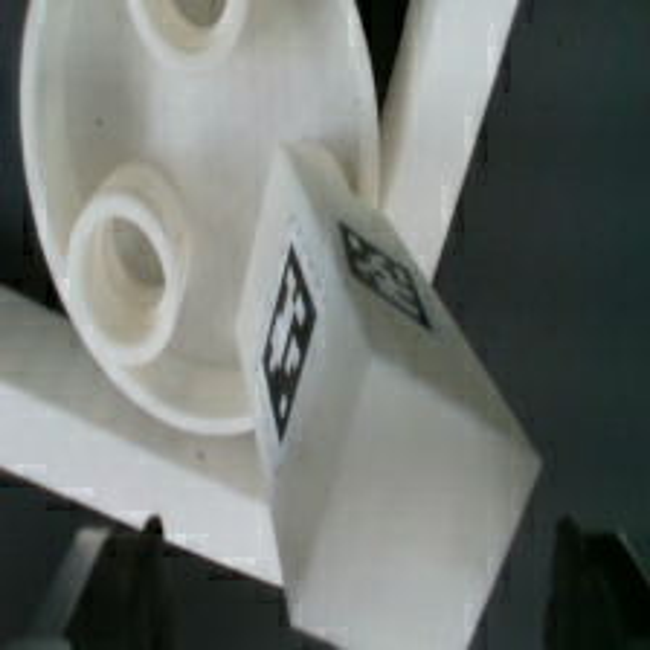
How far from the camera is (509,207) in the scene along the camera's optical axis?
0.17 meters

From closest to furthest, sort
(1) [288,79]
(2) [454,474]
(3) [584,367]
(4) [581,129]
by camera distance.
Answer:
(2) [454,474], (1) [288,79], (4) [581,129], (3) [584,367]

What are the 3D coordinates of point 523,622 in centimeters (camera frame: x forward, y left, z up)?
(23.4, -9.9, -8.7)

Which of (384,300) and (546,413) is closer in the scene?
(384,300)

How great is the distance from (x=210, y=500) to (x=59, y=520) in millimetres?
83

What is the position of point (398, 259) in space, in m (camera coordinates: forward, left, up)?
(0.116, -0.018, 0.009)

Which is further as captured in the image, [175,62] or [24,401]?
[24,401]

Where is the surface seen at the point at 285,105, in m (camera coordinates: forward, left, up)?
(0.148, 0.014, 0.039)

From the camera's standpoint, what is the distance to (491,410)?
86 mm

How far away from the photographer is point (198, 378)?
0.17 metres

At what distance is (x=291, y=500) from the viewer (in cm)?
9.1

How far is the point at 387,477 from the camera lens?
8.0 cm

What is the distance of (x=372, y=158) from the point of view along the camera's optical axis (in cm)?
13.4

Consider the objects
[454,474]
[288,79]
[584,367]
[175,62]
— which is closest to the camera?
[454,474]

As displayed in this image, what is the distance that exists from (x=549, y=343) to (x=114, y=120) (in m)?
0.17

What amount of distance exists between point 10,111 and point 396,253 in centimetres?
13.2

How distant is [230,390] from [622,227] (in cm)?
15.4

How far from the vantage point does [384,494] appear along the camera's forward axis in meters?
0.08

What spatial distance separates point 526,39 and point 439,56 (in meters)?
0.05

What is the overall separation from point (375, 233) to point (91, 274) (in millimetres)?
90

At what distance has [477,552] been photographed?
8.6 centimetres

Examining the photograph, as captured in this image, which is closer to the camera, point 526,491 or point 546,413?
point 526,491

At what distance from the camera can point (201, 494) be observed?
0.16 meters
